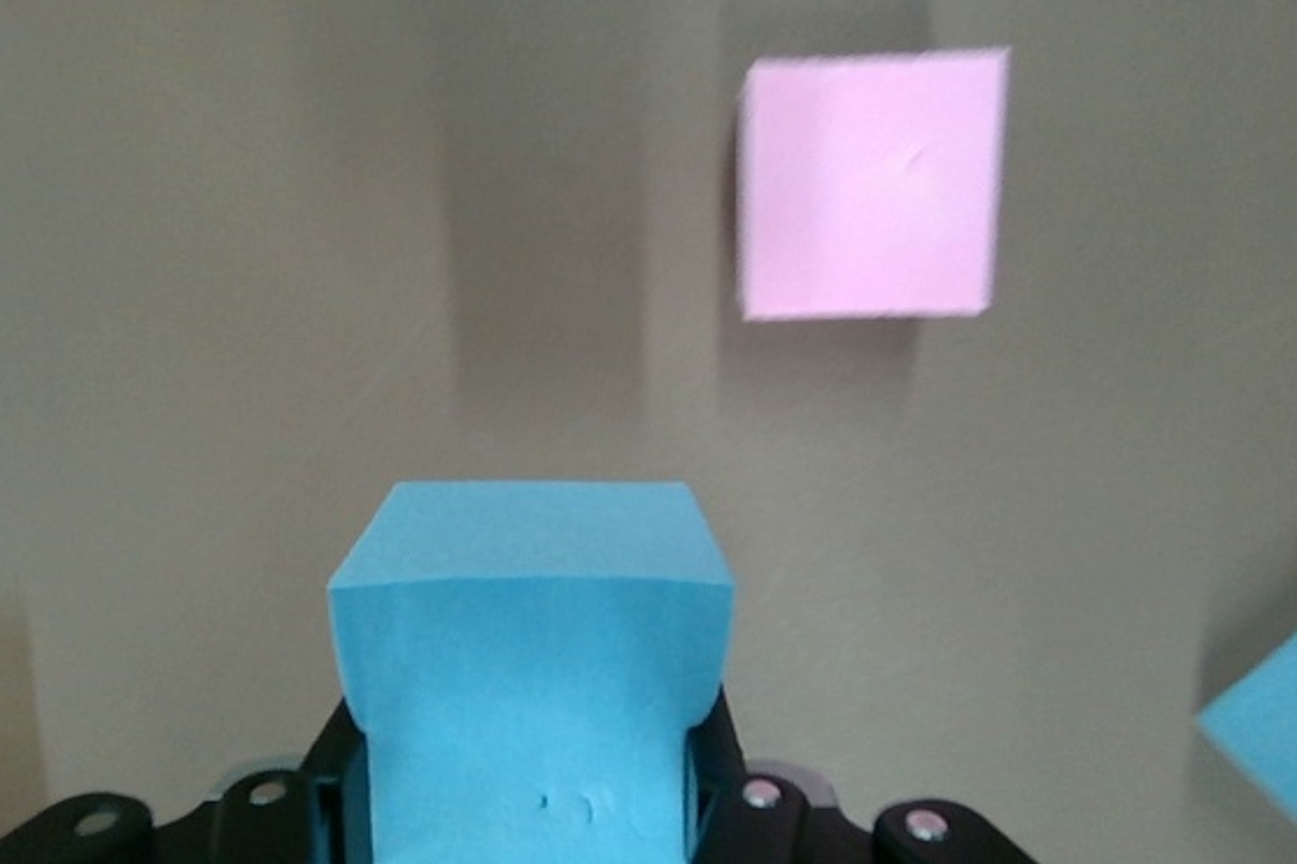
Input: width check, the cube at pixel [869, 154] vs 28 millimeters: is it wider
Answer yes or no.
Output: yes
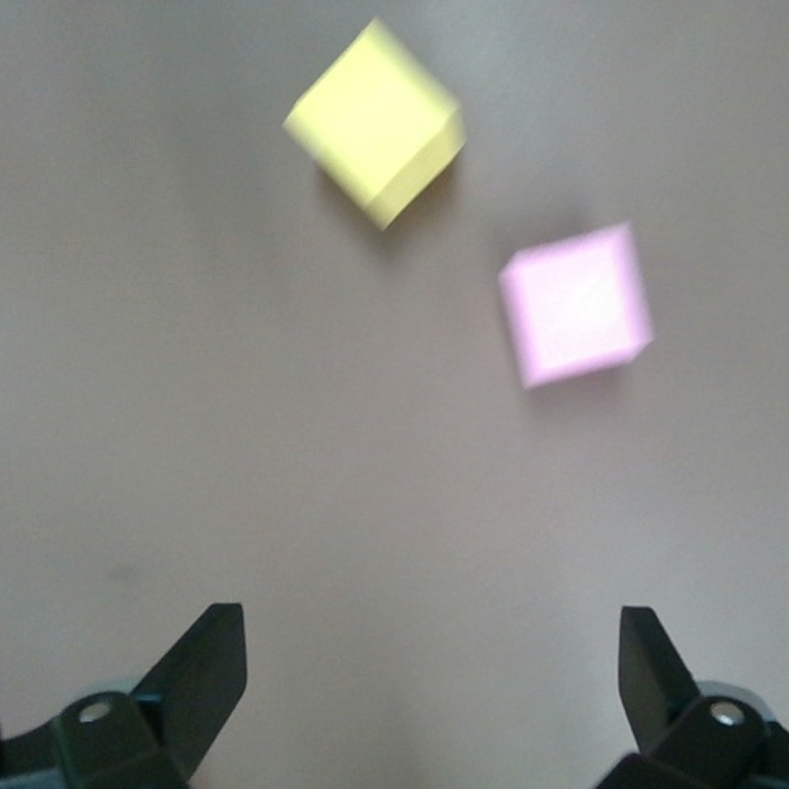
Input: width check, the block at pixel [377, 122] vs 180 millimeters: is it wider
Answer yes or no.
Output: no
